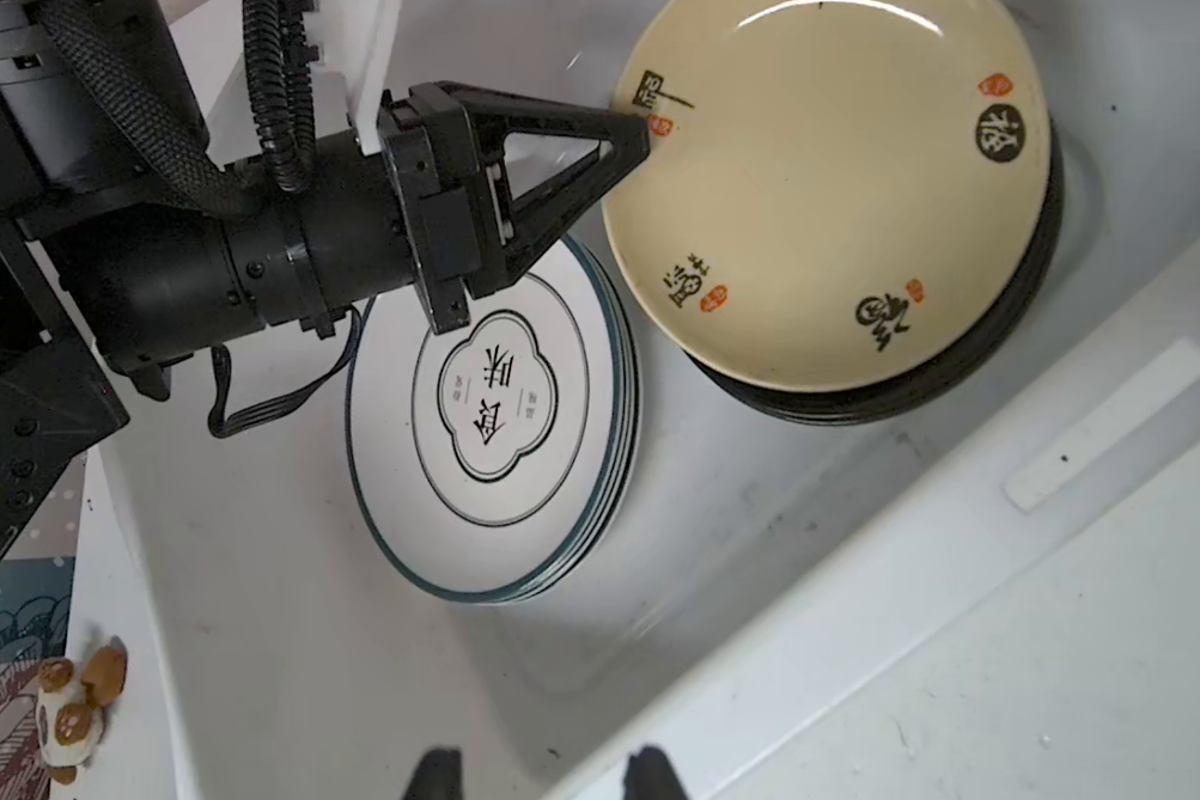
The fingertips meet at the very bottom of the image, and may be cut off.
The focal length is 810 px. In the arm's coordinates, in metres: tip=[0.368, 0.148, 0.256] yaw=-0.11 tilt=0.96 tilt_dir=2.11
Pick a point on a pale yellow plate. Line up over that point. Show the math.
Pale yellow plate: pixel (827, 211)
Spot straight below the gripper: (833, 679)
Gap right in the image ≈ -0.032 m
Gap up in the image ≈ 0.136 m
Image right, in the arm's axes = (cos(yaw), sin(yaw)) = (cos(-0.11), sin(-0.11)) = (0.994, -0.110)
Image up, in the arm's axes = (-sin(yaw), cos(yaw)) = (0.110, 0.994)
Move = gap right · image right + gap up · image up = -0.032 · (0.994, -0.110) + 0.136 · (0.110, 0.994) = (-0.017, 0.139) m
New position = tip + move = (0.368, 0.148) + (-0.017, 0.139) = (0.351, 0.287) m
Length of the move = √((-0.017)² + 0.139²) = 0.140 m
Lined up before moving (within 0.02 m)? 0.140 ≥ 0.02, so no
